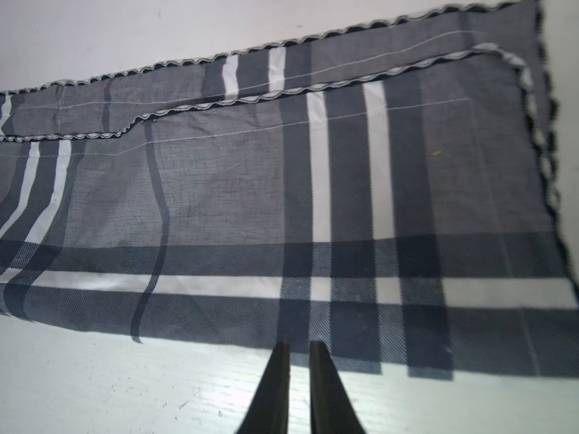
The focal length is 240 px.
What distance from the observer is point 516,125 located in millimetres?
145

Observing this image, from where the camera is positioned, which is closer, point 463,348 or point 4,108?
point 463,348

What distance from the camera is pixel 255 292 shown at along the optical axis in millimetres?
180

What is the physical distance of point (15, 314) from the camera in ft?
0.769

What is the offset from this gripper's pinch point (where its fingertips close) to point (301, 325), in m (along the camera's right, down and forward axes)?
(0.007, 0.020, 0.074)

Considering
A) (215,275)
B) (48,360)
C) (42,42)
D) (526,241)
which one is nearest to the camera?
(526,241)

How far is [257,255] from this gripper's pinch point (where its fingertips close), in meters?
0.094

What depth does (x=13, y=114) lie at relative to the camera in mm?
279

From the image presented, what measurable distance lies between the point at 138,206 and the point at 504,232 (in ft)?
0.887

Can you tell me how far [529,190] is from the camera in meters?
0.140

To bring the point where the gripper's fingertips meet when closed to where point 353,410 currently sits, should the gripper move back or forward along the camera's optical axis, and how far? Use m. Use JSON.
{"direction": "back", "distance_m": 0.033}

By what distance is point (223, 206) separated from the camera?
0.192m

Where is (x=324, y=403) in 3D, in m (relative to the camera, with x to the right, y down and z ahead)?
(0.009, 0.046, 0.064)

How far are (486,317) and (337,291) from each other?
0.287 feet

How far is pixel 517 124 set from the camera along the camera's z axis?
0.145 metres

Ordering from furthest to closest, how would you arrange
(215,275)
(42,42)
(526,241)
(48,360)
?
(42,42), (48,360), (215,275), (526,241)

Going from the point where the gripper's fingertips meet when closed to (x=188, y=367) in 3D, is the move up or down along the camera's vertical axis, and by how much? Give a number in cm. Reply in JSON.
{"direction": "down", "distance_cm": 5.9}

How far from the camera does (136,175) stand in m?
0.219

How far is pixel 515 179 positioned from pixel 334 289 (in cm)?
12.6

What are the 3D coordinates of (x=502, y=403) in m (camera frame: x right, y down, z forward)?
(0.121, 0.099, 0.137)

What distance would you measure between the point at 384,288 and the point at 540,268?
0.281 feet

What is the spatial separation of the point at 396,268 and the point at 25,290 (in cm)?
32.9

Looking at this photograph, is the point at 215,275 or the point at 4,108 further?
the point at 4,108

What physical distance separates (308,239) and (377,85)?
0.369 feet

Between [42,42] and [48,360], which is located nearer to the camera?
[48,360]

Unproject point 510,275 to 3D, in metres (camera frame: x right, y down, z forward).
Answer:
(0.129, 0.032, 0.140)

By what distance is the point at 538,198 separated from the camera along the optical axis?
0.456 feet
